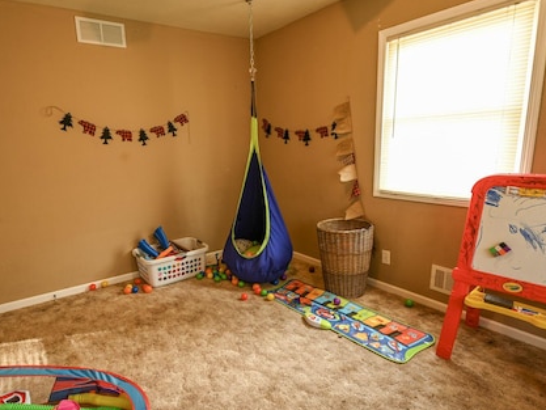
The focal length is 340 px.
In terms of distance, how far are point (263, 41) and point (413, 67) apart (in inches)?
67.6

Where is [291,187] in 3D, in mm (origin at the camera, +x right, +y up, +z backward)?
(173, 174, -3659)

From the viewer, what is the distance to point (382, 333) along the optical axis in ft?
7.42

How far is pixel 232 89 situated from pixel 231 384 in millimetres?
2871

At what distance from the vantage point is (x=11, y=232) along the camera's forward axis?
8.23 ft

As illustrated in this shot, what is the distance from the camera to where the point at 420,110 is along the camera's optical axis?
2.55 meters

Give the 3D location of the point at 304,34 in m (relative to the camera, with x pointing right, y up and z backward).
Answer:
(0.27, 1.55, -3.22)

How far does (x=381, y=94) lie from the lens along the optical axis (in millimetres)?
2726

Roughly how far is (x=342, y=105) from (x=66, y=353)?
2.74 m

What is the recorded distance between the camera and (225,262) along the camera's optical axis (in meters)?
3.07

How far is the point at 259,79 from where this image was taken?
3.76 metres

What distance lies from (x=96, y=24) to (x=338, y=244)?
2623mm

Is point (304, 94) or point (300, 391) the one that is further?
point (304, 94)

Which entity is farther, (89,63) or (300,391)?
(89,63)

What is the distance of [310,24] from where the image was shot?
3.15 metres

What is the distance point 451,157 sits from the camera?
96.0 inches

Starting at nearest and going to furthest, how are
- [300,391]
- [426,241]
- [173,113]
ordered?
[300,391] < [426,241] < [173,113]

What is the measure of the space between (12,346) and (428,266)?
9.53 ft

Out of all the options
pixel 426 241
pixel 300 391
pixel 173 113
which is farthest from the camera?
pixel 173 113

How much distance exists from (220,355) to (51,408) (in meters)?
0.90

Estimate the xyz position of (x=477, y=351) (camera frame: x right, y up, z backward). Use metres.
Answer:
(1.17, -0.85, -2.09)

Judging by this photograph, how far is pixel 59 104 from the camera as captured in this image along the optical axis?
262 centimetres

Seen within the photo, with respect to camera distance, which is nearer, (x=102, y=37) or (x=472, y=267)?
(x=472, y=267)
